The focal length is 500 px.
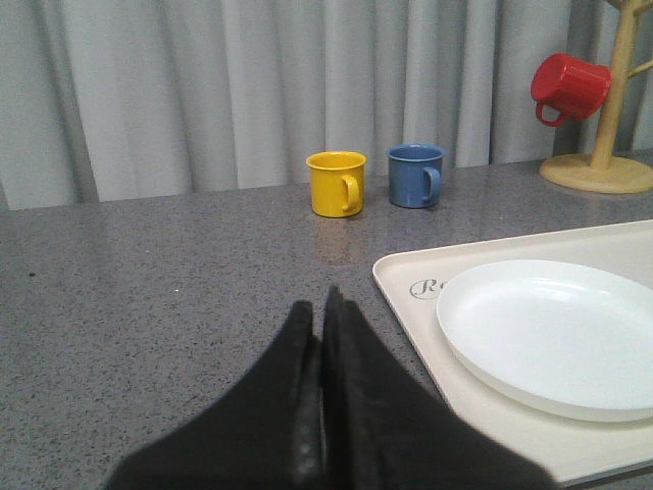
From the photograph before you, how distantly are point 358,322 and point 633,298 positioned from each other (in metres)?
0.39

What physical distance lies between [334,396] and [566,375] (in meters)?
0.31

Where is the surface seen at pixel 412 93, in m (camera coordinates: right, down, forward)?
(0.128, -0.193, 0.750)

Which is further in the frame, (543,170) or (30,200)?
(543,170)

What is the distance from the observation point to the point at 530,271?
1.510 feet

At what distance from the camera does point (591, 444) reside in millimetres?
300

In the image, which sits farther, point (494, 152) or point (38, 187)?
point (494, 152)

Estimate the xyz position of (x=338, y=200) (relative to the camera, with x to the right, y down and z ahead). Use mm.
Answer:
(14, -28, 632)

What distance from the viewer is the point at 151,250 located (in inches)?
22.65

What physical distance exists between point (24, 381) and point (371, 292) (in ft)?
0.95

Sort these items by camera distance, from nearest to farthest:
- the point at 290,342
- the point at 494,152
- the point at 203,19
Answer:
the point at 290,342, the point at 203,19, the point at 494,152

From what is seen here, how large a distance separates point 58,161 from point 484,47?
0.63 meters

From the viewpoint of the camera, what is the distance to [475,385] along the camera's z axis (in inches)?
13.80

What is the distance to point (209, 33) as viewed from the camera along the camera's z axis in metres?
0.69

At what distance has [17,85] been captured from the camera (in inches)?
25.59

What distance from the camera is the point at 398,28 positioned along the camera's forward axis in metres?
0.73

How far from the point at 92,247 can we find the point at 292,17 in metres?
0.40

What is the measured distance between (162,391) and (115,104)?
1.509ft

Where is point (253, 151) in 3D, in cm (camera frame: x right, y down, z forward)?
(-11.0, -10.6, 74.8)

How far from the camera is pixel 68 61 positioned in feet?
2.18

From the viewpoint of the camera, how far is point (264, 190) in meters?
0.76

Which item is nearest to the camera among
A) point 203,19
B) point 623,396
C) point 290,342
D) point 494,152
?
point 290,342

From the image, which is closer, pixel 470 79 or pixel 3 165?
pixel 3 165
